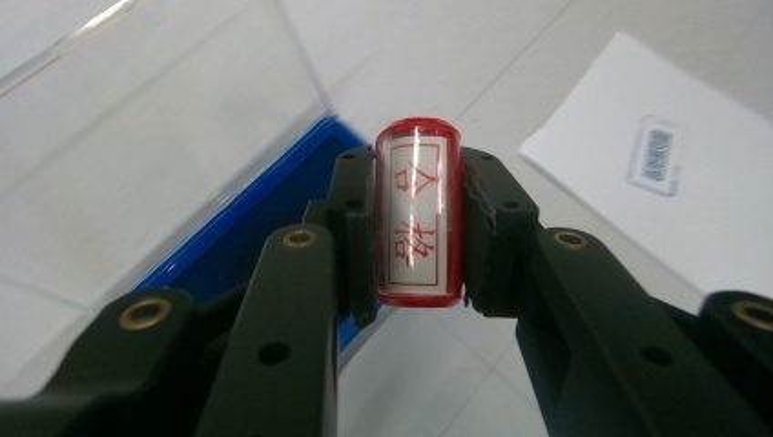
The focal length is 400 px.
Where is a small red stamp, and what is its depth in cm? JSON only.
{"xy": [416, 213], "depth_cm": 9.9}
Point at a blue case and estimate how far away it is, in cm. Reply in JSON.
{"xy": [274, 199], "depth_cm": 18.4}
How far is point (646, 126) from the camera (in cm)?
21.7
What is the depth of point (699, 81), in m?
0.23
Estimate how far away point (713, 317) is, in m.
0.06
